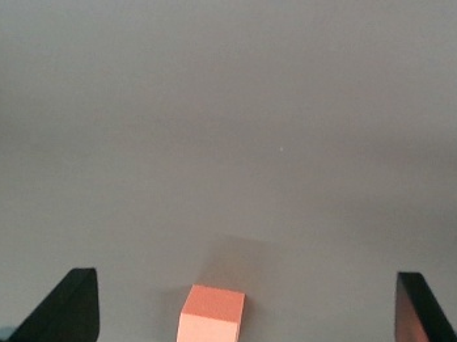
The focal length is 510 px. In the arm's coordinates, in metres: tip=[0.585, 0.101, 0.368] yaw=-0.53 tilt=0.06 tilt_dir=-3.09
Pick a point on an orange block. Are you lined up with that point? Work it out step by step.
Orange block: at (210, 332)
Spot straight below the gripper: (288, 100)
Offset right in the image ≈ -0.081 m
Offset up in the image ≈ -0.233 m
Image right, in the arm's axes = (cos(yaw), sin(yaw)) = (cos(-0.53), sin(-0.53)) = (0.863, -0.506)
Image up, in the arm's axes = (-sin(yaw), cos(yaw)) = (0.506, 0.863)
Move = offset right × image right + offset up × image up = -0.081 × (0.863, -0.506) + (-0.233) × (0.506, 0.863) = (-0.188, -0.160) m
New position = tip + move = (0.585, 0.101) + (-0.188, -0.160) = (0.397, -0.059) m
Length of the move = √((-0.188)² + (-0.160)²) = 0.247 m
Lined up (within 0.02 m)? 0.247 ≥ 0.02, so no
